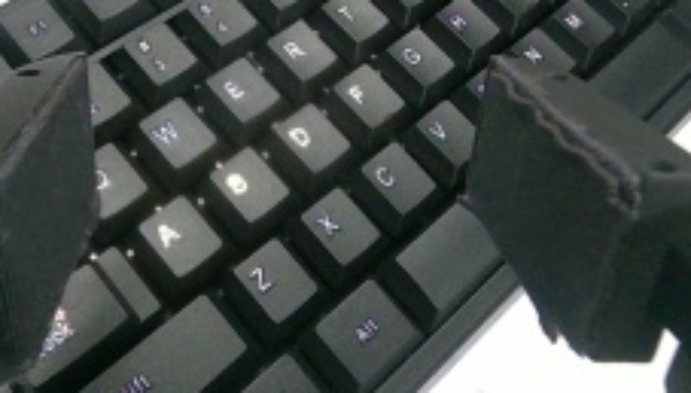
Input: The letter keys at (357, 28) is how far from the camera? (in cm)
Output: 16.5
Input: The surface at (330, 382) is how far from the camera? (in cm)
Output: 13.5
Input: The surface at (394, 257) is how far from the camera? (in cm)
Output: 14.6
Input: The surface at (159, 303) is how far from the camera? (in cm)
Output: 13.0
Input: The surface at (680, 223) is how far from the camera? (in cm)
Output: 8.1
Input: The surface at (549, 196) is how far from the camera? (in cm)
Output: 9.3
